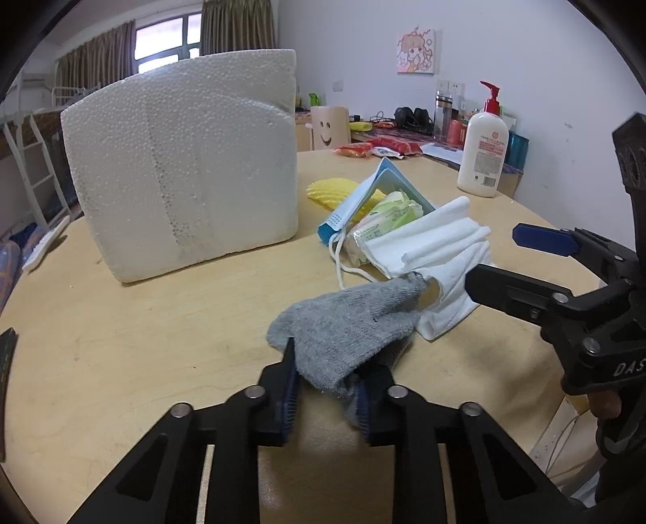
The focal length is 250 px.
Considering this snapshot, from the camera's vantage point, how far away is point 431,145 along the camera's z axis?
0.699 meters

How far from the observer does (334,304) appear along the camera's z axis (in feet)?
0.388

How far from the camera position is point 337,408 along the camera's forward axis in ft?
0.350

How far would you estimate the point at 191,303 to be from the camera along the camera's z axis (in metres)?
0.157

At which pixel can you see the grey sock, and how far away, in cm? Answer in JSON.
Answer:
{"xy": [347, 327], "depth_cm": 10.5}

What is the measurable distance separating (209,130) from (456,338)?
0.207m

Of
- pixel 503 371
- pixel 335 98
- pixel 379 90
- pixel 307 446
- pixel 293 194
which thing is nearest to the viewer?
pixel 307 446

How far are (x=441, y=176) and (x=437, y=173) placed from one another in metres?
0.018

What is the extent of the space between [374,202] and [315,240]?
0.061 meters

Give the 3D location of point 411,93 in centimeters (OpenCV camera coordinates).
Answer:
(49.6, -107.9, 106.6)

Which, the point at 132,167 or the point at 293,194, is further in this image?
the point at 293,194

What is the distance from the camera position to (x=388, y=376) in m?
0.091

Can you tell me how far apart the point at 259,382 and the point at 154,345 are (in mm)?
92

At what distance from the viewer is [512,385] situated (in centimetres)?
10.6

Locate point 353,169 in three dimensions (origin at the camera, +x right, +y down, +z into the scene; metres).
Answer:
(0.048, -0.192, 0.395)

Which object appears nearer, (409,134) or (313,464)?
(313,464)

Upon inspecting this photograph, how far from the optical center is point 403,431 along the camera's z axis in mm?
61

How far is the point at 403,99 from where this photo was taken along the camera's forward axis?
1139 millimetres
